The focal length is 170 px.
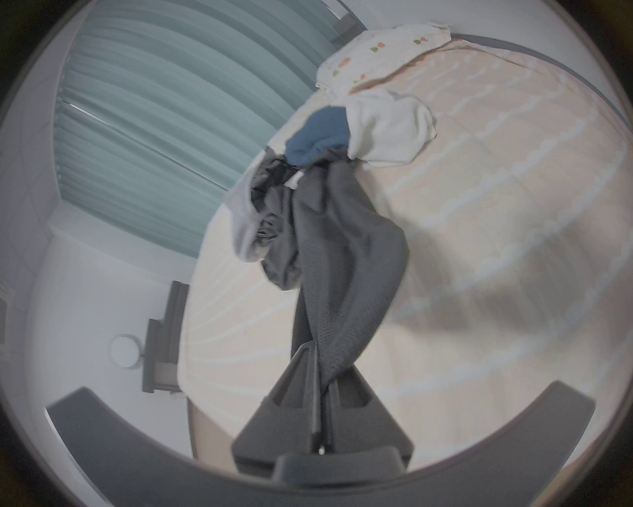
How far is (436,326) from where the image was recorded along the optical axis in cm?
13.1

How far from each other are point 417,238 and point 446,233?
32 millimetres

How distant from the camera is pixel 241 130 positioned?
1.120 metres

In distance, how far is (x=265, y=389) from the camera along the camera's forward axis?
25.4 cm

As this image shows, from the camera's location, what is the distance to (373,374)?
15.4 cm

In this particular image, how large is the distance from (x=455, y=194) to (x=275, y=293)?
0.325m

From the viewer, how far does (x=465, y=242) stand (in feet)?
0.440

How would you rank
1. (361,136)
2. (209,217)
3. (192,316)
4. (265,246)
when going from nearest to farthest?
(361,136)
(265,246)
(192,316)
(209,217)

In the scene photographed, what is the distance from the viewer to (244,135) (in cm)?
115.9

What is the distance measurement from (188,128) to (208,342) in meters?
1.562

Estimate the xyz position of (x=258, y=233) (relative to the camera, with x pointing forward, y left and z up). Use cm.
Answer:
(38.0, 13.2, 4.7)

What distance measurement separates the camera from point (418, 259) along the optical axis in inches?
6.51

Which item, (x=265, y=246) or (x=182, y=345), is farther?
(x=182, y=345)

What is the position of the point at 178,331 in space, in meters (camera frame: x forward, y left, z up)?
(1.861, 1.928, -1.096)

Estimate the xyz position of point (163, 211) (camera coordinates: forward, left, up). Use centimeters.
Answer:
(160.1, 184.0, 50.9)

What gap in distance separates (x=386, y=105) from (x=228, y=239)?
756 mm

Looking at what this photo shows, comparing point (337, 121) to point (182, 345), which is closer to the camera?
point (337, 121)

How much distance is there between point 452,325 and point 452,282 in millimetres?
40

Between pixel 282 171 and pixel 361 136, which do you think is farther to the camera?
pixel 282 171

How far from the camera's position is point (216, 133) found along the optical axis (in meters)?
1.093

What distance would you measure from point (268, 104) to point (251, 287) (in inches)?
52.80

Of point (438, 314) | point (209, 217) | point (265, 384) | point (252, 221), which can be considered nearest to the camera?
point (438, 314)

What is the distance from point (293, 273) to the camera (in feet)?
0.824
